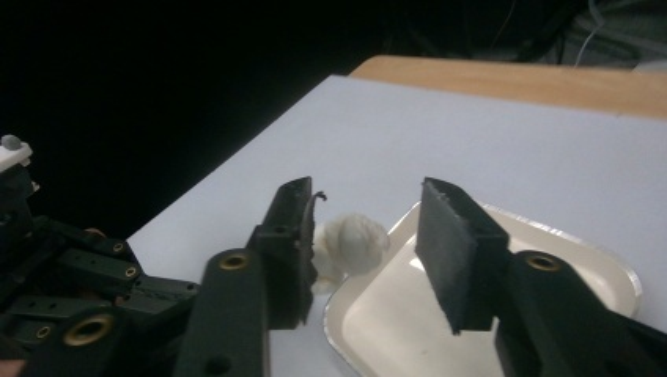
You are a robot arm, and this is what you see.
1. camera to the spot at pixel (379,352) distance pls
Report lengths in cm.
about 22.9 cm
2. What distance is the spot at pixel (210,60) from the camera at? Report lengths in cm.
about 94.7 cm
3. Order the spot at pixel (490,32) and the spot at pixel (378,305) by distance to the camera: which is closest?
the spot at pixel (378,305)
